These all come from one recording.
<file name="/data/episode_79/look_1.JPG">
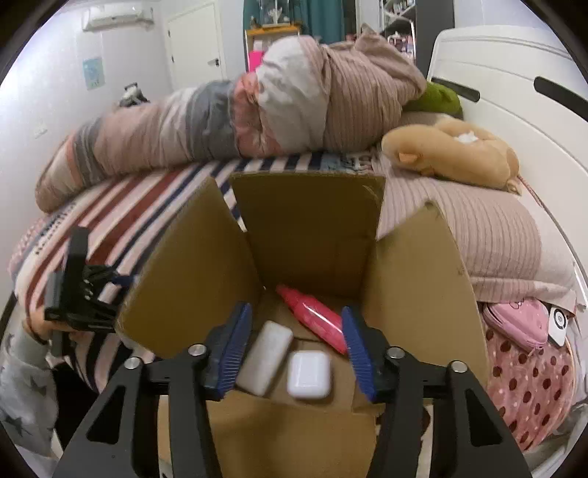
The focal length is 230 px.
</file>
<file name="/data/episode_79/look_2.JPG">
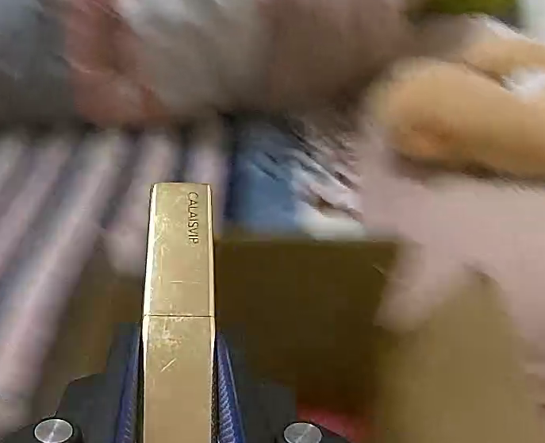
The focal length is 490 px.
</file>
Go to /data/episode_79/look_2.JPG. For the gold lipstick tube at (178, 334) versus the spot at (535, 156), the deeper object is the spot at (535, 156).
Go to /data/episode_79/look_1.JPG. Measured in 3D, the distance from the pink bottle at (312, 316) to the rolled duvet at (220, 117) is 56 cm.
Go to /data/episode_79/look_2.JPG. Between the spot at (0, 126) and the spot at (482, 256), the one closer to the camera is the spot at (482, 256).
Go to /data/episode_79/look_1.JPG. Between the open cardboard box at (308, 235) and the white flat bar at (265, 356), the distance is 14 cm.
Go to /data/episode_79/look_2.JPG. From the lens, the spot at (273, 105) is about 69 cm away.
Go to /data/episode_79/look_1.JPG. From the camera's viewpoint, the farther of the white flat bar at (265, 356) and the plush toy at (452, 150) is the plush toy.
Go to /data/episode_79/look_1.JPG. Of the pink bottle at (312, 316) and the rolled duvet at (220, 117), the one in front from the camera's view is the pink bottle.
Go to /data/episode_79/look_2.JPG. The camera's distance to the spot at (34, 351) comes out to 36 cm.
